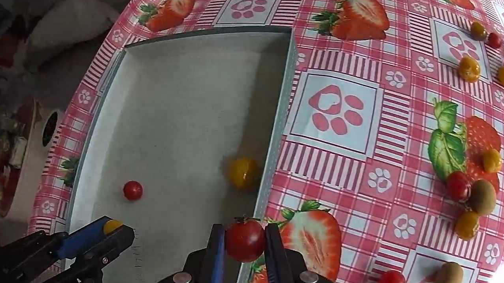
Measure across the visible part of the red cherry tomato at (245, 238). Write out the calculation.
Physical size ≈ 2.2 cm
Edges: (245, 217), (245, 262)
Apparent size = 262 - 217 = 45 px
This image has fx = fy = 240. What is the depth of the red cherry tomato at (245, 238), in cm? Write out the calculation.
Distance from the camera = focal length · physical size / apparent size = 240 · 2.2 / 45 = 11.7 cm
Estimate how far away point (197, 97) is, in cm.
22.8
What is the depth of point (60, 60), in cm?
147.4
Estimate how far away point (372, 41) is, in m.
0.19
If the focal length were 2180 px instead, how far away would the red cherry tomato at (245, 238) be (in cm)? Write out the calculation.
Distance from the camera = focal length · physical size / apparent size = 2180 · 2.2 / 45 = 106.6 cm
